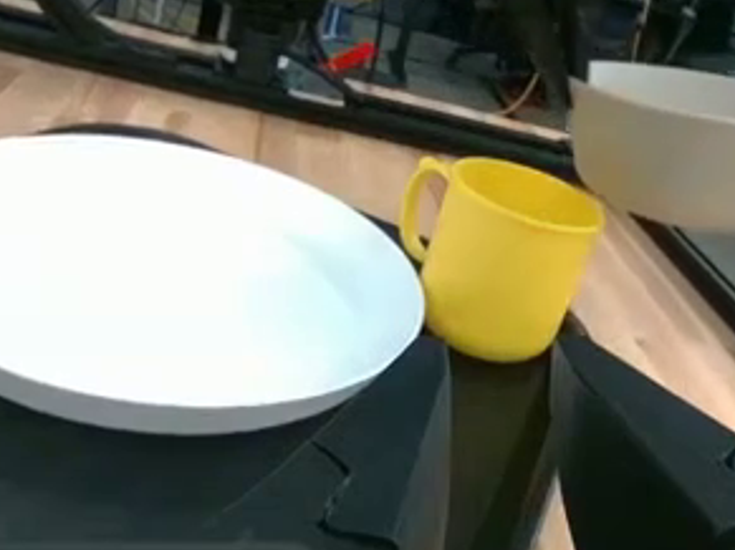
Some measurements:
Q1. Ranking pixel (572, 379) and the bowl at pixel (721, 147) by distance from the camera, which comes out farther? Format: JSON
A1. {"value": "bowl at pixel (721, 147)"}

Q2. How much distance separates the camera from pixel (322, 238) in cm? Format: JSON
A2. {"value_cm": 49.6}

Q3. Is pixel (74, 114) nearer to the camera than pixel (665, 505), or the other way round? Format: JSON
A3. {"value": "pixel (665, 505)"}

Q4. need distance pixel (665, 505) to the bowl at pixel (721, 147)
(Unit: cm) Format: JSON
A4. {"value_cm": 34.9}

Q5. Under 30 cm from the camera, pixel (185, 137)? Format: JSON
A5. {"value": false}

